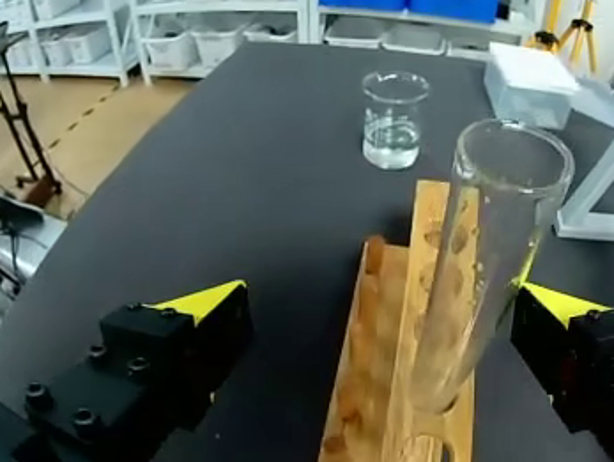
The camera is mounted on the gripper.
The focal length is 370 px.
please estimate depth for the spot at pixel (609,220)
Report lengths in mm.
269 mm
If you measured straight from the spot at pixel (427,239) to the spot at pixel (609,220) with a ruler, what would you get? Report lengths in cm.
22.6 cm
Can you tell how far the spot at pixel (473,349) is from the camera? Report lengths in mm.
97 mm
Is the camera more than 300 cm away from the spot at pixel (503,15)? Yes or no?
no
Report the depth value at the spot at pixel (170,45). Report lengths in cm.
189.7 cm
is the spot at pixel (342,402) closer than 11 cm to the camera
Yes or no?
no
